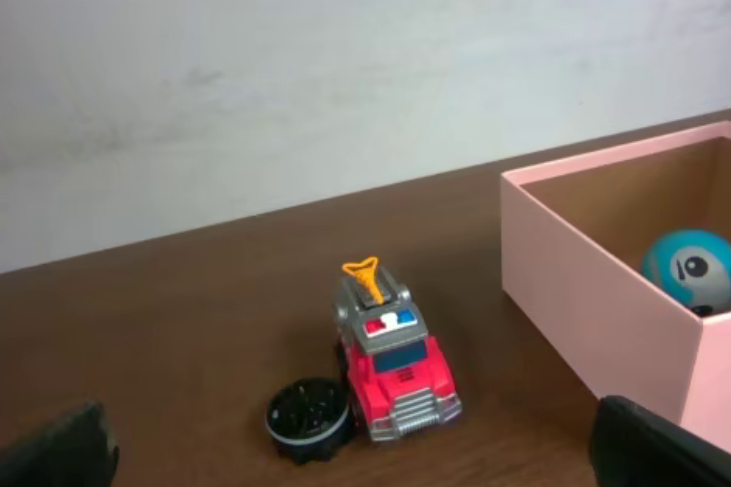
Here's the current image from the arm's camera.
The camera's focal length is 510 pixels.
Can you confirm whether the black wheel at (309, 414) is wider than 110 millimeters? Write 1 for yes and 0 for no. 0
Which way, up or down in the image, would the blue ball have to slide to end up at the black wheel? down
Right or left? Which way must the blue ball be moved for it to appear horizontally centred in the photo? left
Which direction, right or left, would a robot push the blue ball to get it to the black wheel? left
